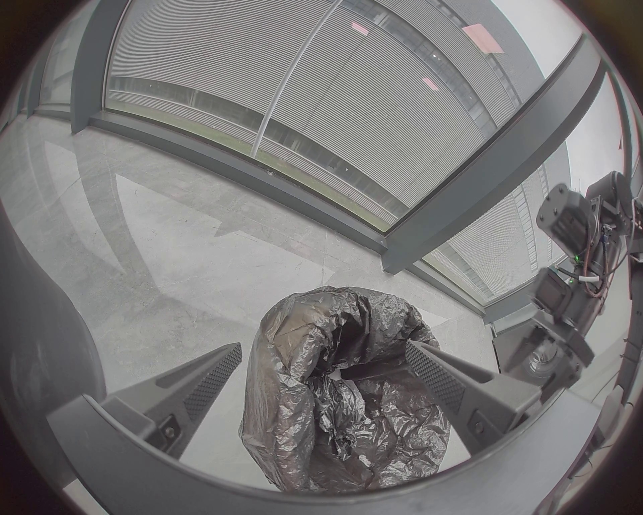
* **the surface at 462,282 camera distance:** 93.7 centimetres.
* **depth at the surface at 344,115:** 39.4 centimetres.
* **which farther the surface at 189,317 or the surface at 327,104:** The surface at 327,104.
